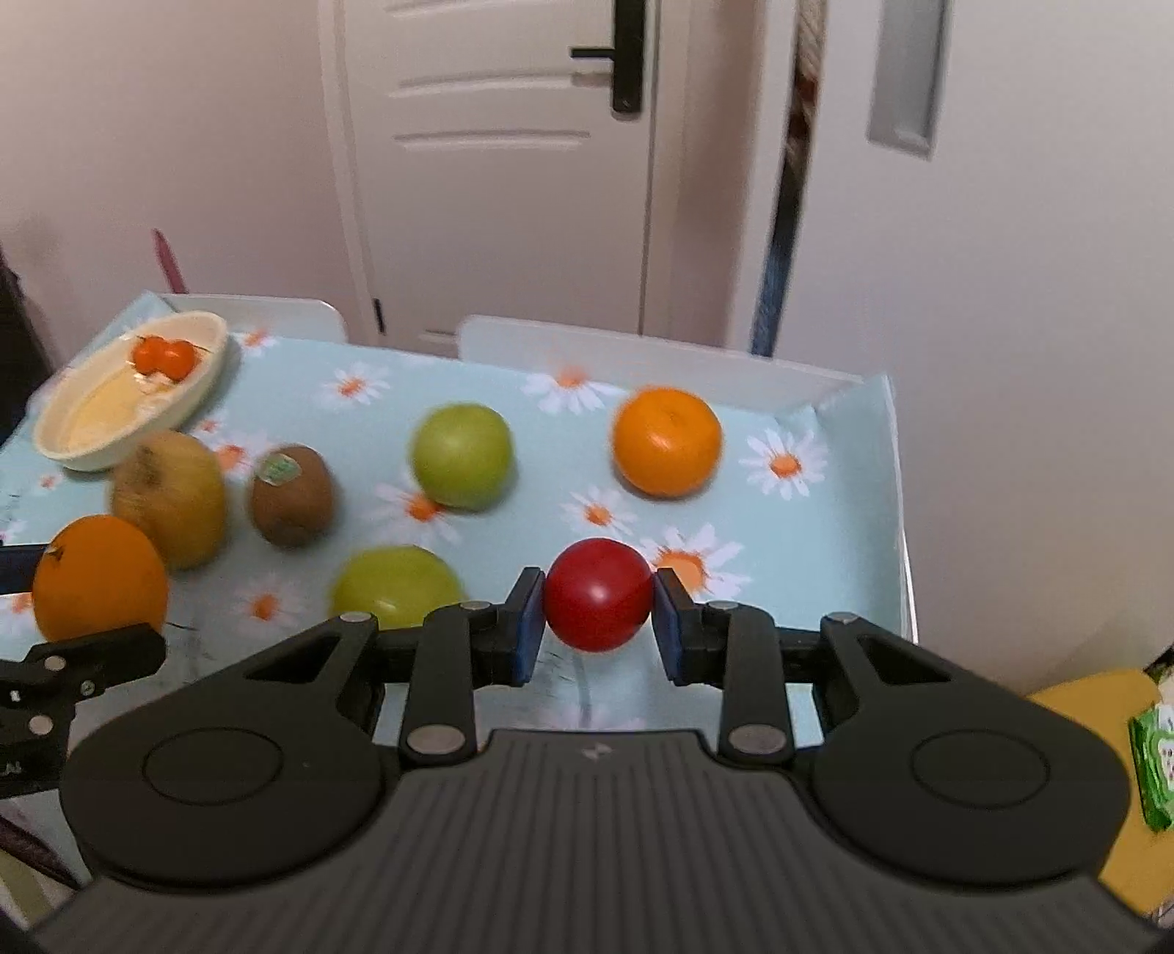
If a printer prints this photo starting from its top edge, which of the tomato at <596, 594> or the green apple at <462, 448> gets printed first?
The green apple
Would the tomato at <596, 594> need a longer hook than the green apple to pull it in to the camera?
No
If someone pokes the left side of the tomato at <596, 594> from the camera's perspective, does it slide closer or farther with respect to the green fruit at <397, 584>?
Farther
Suppose the robot wants the green fruit at <397, 584> to leave its view as fast as possible. Should it rotate the camera right or left?
Right
